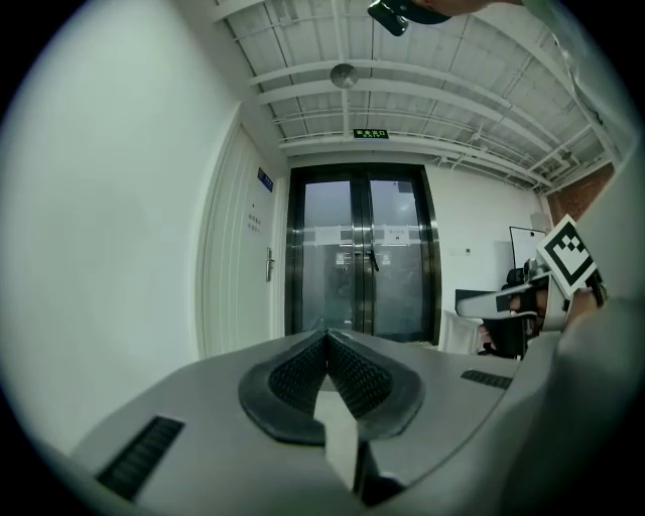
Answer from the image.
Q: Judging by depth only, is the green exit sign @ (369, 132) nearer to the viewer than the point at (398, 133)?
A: yes
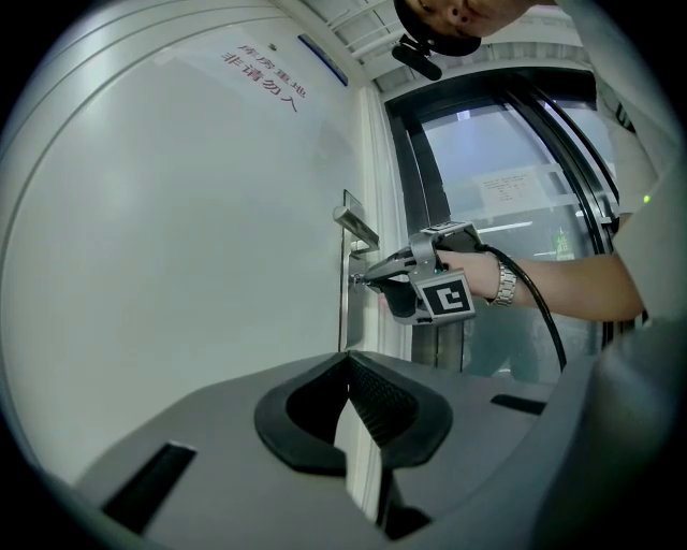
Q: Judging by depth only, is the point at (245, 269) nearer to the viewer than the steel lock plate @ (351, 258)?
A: yes
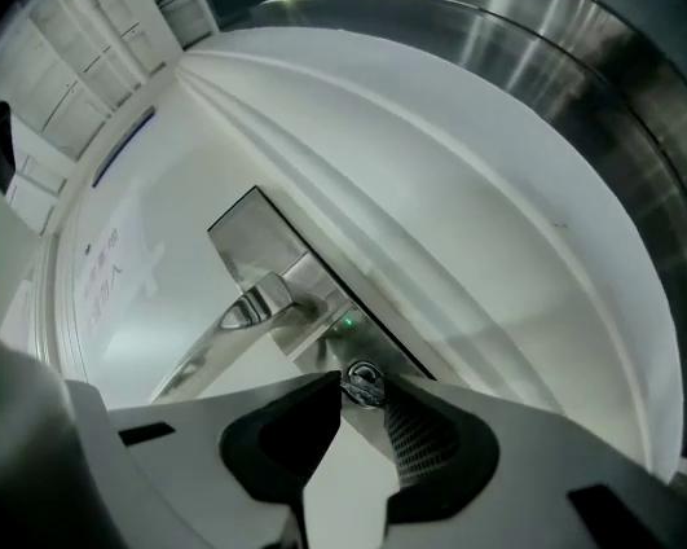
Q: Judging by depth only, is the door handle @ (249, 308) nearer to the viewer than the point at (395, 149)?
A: yes
